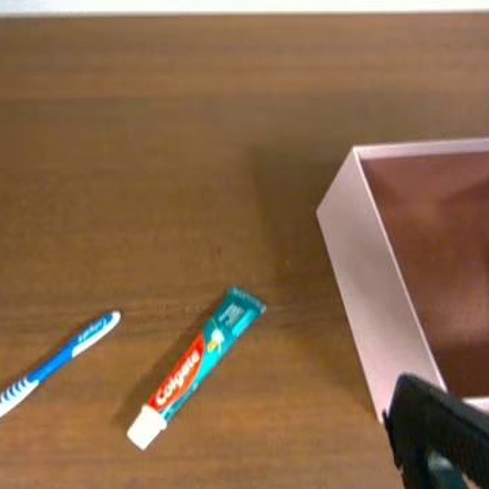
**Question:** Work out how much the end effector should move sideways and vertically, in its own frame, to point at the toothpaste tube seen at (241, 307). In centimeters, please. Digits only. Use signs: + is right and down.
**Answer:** 5.0, 13.2

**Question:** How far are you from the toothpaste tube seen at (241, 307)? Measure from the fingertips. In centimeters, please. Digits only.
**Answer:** 27.0

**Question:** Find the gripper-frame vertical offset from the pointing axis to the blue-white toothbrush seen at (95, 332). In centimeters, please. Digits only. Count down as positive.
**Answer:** 14.2

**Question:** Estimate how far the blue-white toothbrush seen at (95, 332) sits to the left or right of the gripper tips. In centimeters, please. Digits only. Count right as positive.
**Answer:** -6.6

